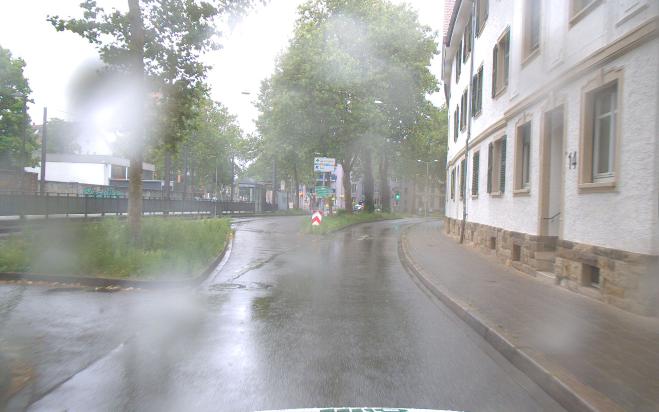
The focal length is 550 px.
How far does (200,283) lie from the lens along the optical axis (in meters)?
10.4

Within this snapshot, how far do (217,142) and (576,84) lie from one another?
72511 mm

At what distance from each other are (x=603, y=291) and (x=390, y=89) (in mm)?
41382

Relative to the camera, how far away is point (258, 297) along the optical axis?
899 centimetres

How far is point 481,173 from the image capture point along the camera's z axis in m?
19.8

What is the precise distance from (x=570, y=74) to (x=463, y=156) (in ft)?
48.0

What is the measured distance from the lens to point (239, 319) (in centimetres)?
720

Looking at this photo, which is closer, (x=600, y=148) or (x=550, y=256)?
(x=600, y=148)

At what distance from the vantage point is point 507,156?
14.9 meters

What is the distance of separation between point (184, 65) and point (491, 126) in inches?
381

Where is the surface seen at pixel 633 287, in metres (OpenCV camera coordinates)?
(4.23, 1.15, 7.85)

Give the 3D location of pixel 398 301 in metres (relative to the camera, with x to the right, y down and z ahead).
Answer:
(1.04, 1.54, 9.13)

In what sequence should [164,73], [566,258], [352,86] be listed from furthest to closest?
1. [352,86]
2. [164,73]
3. [566,258]

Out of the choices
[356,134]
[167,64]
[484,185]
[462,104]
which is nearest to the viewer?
[167,64]

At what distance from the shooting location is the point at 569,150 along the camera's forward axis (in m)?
10.4

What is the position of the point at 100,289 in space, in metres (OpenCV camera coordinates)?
(-3.98, 1.40, 9.41)

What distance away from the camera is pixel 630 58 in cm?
826

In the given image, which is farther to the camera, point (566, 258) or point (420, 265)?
point (420, 265)

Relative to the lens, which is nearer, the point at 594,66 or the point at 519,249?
the point at 594,66

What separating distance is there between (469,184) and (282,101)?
1877cm

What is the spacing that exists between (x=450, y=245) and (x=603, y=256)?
39.1 ft

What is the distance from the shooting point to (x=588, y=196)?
31.3 feet

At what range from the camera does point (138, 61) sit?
13624 millimetres
